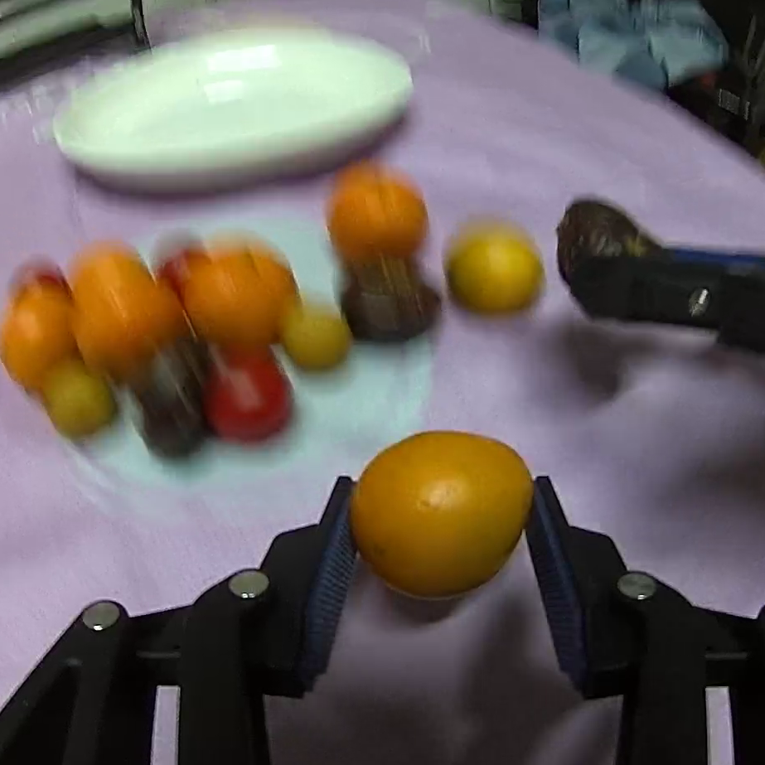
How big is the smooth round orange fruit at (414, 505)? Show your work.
Actual size ≈ 3.6 cm
Opposite edges: (355, 487), (519, 539)
Apparent size = √((519 − 355)² + (539 − 487)²) = 172 px
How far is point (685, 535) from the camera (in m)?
0.155
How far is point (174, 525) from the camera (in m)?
0.138
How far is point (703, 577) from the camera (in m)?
0.143
